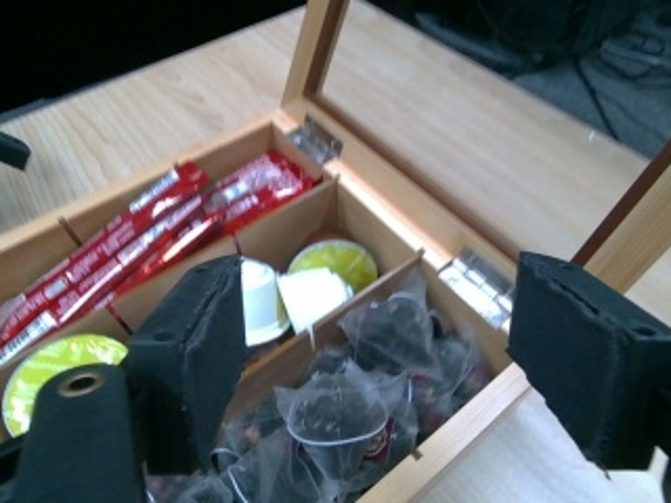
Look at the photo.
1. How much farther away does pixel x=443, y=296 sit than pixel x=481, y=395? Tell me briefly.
Just about 1.6 inches.
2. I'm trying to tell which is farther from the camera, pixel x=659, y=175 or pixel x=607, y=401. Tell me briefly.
Pixel x=659, y=175, it's more distant.
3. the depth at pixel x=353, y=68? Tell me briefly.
10.6 inches or so.
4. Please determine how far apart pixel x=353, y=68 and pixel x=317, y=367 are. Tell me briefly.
It comes to 6.8 inches.
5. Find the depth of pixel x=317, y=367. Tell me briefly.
I'd estimate 8.8 inches.
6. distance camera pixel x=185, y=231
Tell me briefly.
9.7 inches or so.
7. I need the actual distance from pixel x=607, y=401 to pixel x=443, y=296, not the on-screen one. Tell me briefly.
I get 6.3 inches.
